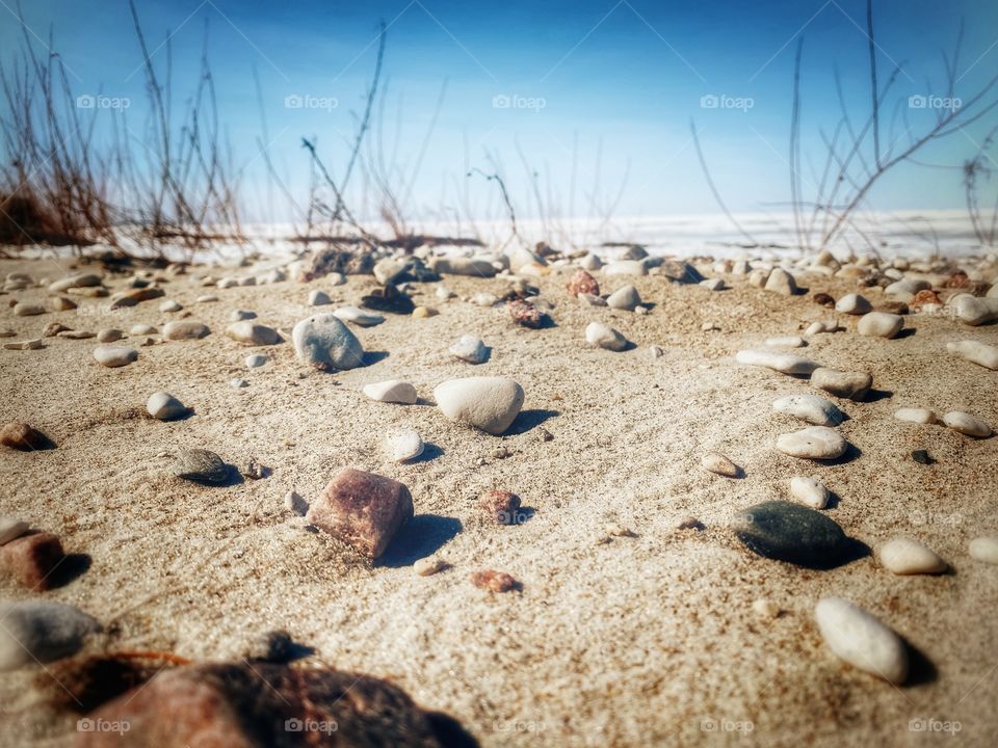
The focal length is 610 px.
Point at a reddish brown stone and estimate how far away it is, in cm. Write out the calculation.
Location: (363, 510)
Endpoints: (311, 507), (412, 513)
Span in pixels = √((412 − 311)² + (513 − 507)²) = 101 px
Physical span ≈ 3.9 cm
Distance from the camera = focal length × physical span / span in pixels = 610 × 3.9 / 101 = 23.6 cm
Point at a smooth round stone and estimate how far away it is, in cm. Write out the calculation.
Location: (791, 534)
Endpoints: (734, 519), (845, 546)
Span in pixels = √((845 − 734)² + (546 − 519)²) = 114 px
Physical span ≈ 4.2 cm
Distance from the camera = focal length × physical span / span in pixels = 610 × 4.2 / 114 = 22.5 cm
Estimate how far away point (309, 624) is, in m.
0.20
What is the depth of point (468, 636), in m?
0.20
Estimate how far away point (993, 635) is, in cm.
18.5
